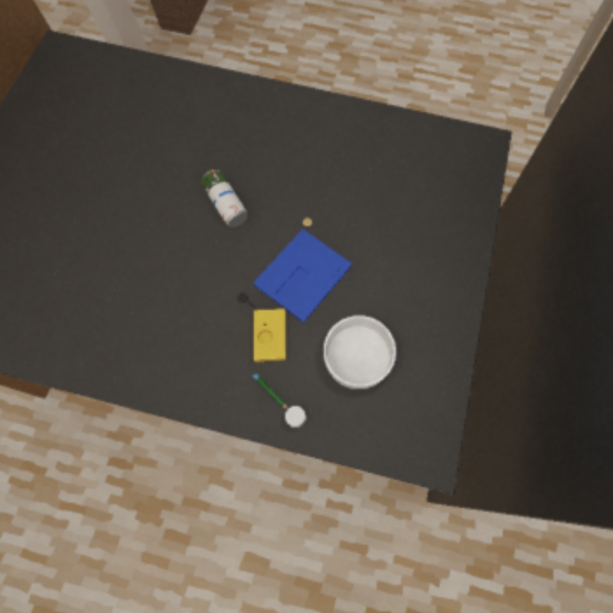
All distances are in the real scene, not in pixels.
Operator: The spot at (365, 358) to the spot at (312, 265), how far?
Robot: ~236 mm
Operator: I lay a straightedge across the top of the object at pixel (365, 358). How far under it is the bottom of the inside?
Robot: ~49 mm
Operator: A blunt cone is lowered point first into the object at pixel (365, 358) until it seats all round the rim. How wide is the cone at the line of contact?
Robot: ~136 mm
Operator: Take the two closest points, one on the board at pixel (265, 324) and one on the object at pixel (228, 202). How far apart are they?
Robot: ~211 mm
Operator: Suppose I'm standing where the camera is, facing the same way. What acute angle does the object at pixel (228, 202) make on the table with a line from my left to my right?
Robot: ~59°
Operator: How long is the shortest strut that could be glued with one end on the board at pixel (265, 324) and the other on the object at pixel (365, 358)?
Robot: ~81 mm
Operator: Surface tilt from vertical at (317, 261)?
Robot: ~90°
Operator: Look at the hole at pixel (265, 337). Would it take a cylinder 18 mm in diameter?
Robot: Yes
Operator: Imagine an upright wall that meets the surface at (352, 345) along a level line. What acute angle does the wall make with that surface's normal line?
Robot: ~0°
